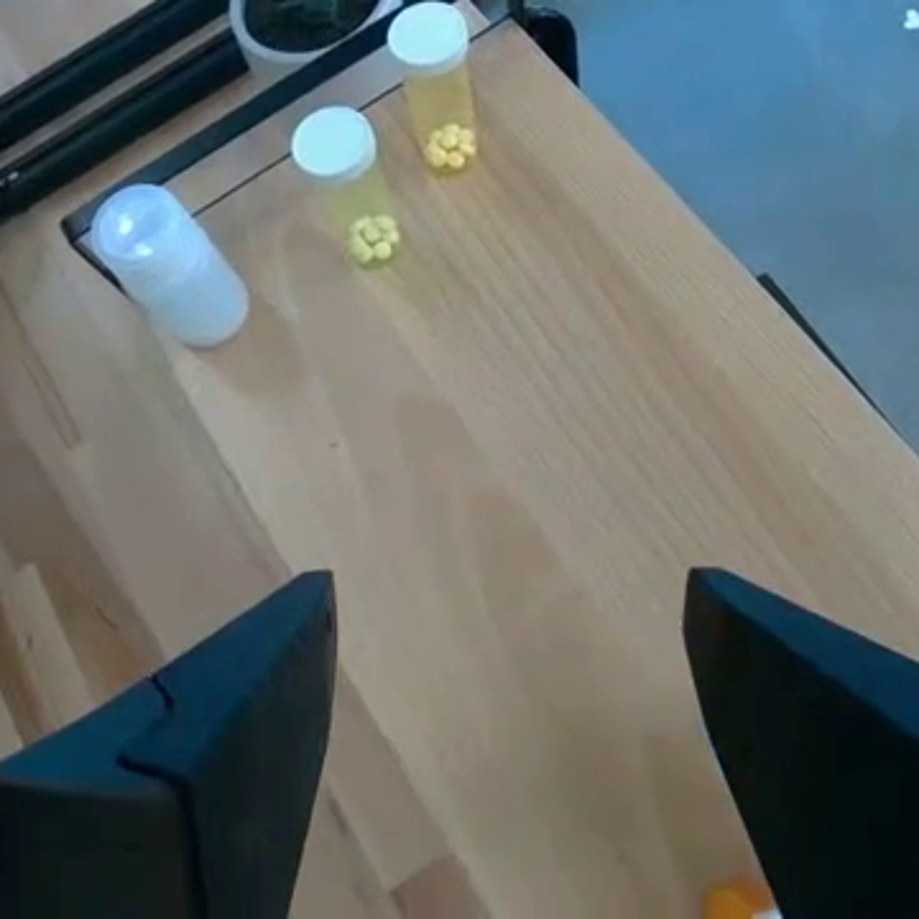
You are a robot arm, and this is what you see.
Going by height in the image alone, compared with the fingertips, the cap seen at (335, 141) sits higher.
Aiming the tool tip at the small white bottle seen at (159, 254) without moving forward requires 10.4 centimetres left and 2.4 centimetres up.
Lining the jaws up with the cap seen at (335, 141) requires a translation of 4.6 centimetres left and 5.9 centimetres up.
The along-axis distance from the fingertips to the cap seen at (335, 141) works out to 18.4 centimetres.
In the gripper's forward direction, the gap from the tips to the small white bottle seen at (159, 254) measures 17.9 centimetres.
